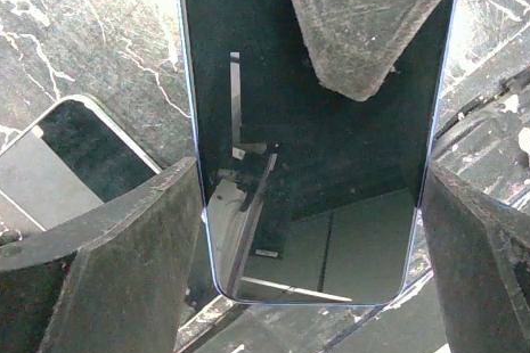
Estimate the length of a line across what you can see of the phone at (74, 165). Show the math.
Real size ≈ 7.4 cm
Edge pixels: (22, 212), (119, 126)
Apparent size = sqrt((119 - 22)^2 + (212 - 126)^2) = 130 px
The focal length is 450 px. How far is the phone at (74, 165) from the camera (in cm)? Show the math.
Depth = focal length * real size / apparent size = 450 * 7.4 / 130 = 25.6 cm
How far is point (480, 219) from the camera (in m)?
0.09
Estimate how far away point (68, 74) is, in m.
0.24
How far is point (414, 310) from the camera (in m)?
0.31
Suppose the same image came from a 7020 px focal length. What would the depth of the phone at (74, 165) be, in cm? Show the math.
Depth = focal length * real size / apparent size = 7020 * 7.4 / 130 = 399.6 cm
